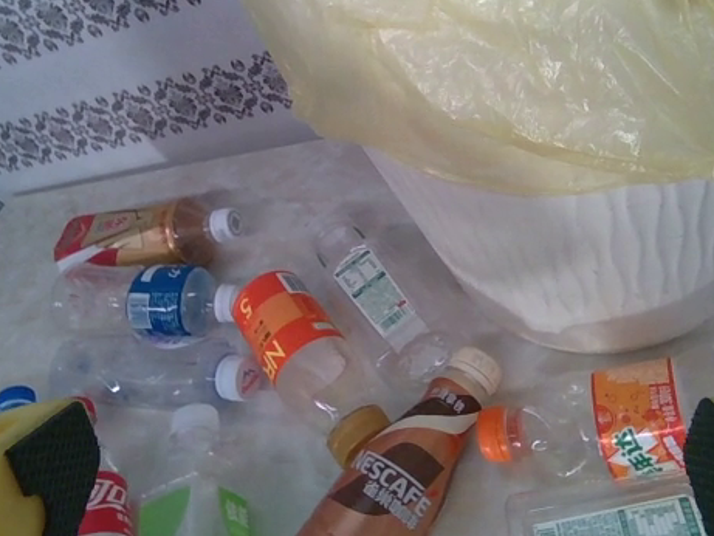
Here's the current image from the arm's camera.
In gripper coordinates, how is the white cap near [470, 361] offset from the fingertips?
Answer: Using the gripper's own axes, the move from the fingertips to the white cap near [470, 361] is 2.0 inches right, 7.2 inches down and 8.9 inches forward.
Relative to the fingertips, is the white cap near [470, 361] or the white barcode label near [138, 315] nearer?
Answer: My pick is the white cap.
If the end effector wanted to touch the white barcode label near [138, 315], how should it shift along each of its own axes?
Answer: It's 7.8 inches left, 8.8 inches down and 12.9 inches forward.
